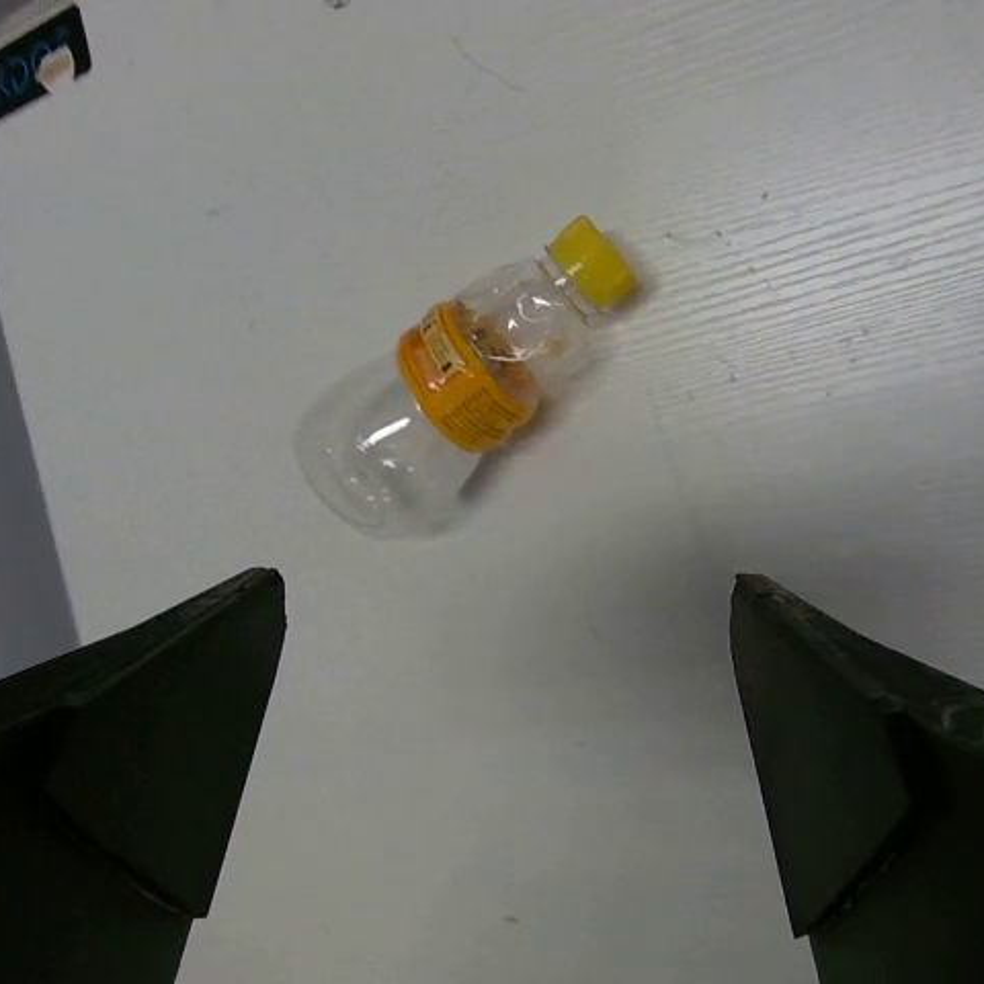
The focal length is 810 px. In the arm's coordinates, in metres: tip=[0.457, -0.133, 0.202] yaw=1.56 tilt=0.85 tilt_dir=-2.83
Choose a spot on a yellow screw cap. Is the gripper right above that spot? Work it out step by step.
Yellow screw cap: at (581, 251)
Spot straight below the gripper: (684, 502)
Gap right in the picture ≈ -0.030 m
Gap up in the picture ≈ 0.092 m
Picture right, in the arm's axes = (cos(yaw), sin(yaw)) = (cos(1.56), sin(1.56)) = (0.011, 1.000)
Picture up, in the arm's axes = (-sin(yaw), cos(yaw)) = (-1.000, 0.011)
Move = gap right · picture right + gap up · picture up = -0.030 · (0.011, 1.000) + 0.092 · (-1.000, 0.011) = (-0.092, -0.029) m
New position = tip + move = (0.457, -0.133) + (-0.092, -0.029) = (0.365, -0.162) m
Distance to move = √((-0.092)² + (-0.029)²) = 0.096 m
Lined up (within 0.02 m)? 0.096 ≥ 0.02, so no
